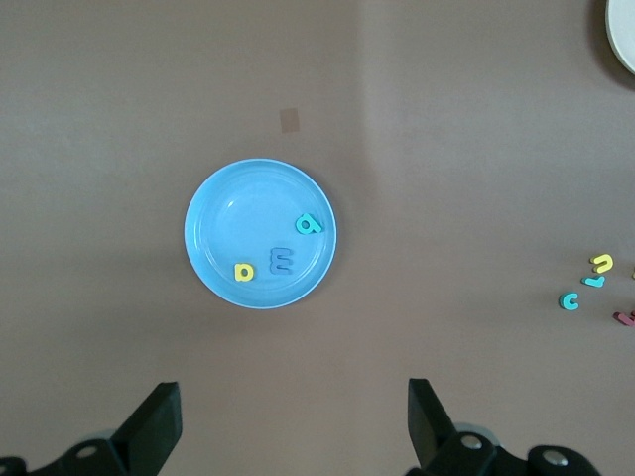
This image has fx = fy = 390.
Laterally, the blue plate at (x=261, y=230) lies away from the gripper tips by 7.0 cm left.
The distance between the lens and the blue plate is 51.9 cm.
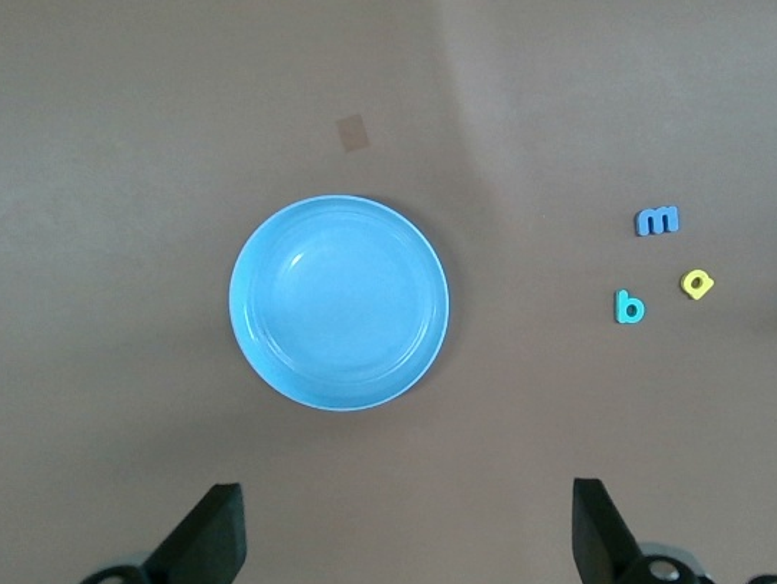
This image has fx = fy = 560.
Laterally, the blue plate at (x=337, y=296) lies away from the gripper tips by 9.1 cm left.
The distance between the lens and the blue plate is 51.8 cm.
